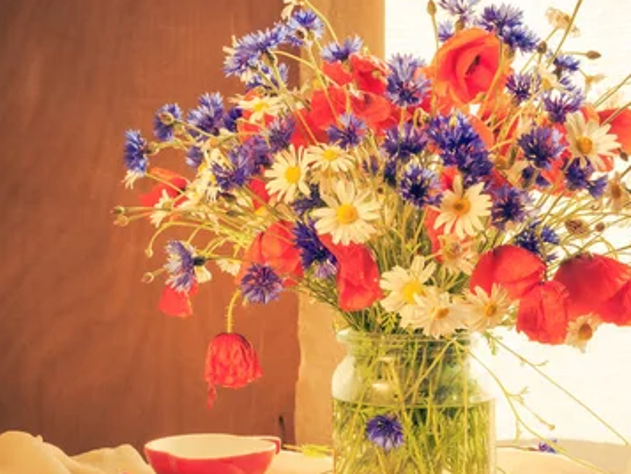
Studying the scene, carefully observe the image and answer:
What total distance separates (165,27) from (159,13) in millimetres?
26

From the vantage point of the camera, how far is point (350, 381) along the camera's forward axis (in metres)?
0.91

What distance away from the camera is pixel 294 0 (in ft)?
3.03

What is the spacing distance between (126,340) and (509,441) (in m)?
0.69

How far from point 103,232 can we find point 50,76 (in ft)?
0.93

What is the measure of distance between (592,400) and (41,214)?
95 cm

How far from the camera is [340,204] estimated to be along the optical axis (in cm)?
79

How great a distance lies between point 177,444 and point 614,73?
0.78 meters

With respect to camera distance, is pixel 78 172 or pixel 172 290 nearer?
pixel 172 290

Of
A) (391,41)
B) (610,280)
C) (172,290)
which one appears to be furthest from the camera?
(391,41)

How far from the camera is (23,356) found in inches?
69.0

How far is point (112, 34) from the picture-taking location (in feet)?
5.83

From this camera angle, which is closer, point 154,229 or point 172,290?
point 172,290

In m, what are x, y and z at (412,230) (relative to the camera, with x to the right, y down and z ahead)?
(0.08, -0.01, 0.87)

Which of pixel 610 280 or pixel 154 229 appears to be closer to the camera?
pixel 610 280

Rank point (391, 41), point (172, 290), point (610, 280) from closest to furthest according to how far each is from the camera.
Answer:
point (610, 280)
point (172, 290)
point (391, 41)

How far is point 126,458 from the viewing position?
50.0 inches

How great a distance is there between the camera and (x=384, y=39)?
1.62 meters

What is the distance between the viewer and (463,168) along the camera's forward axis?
2.52 ft

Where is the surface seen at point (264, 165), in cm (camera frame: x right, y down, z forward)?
(-4, -6, 87)

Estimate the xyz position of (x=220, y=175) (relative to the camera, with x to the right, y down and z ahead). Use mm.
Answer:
(-80, -51, 856)

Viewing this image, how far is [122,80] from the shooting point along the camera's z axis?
1.78 meters

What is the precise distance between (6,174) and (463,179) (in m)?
1.16
